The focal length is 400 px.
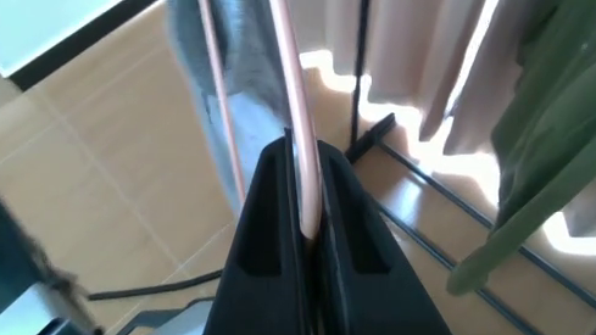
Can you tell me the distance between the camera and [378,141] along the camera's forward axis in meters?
1.171

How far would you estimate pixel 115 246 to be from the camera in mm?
1154

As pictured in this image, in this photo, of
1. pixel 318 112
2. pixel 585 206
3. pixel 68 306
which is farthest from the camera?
pixel 318 112

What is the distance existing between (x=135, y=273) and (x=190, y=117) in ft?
1.771

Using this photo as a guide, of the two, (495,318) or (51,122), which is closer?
(495,318)

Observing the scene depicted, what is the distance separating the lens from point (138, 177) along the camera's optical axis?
1.257 metres

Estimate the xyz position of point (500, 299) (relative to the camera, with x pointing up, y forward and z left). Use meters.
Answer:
(-0.306, 0.940, -0.469)

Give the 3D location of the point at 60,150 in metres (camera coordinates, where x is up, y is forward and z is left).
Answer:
(0.061, 1.355, 0.852)

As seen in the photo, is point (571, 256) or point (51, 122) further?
point (51, 122)

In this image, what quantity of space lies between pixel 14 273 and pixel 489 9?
81.8 cm

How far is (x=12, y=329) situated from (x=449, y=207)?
97.3 centimetres

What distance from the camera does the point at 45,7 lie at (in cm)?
147.2

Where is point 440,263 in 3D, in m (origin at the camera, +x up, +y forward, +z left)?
(-0.241, 1.007, -0.355)

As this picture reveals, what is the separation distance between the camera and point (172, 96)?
138.8cm

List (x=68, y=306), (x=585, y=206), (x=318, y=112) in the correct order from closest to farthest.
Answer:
1. (x=68, y=306)
2. (x=585, y=206)
3. (x=318, y=112)

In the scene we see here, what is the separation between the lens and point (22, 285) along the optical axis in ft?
1.264

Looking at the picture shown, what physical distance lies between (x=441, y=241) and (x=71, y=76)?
1.475 meters

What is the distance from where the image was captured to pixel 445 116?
1.008m

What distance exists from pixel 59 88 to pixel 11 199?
0.476 m

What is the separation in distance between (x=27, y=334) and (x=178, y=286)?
0.737 meters

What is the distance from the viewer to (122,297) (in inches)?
42.43

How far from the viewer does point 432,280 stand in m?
0.995
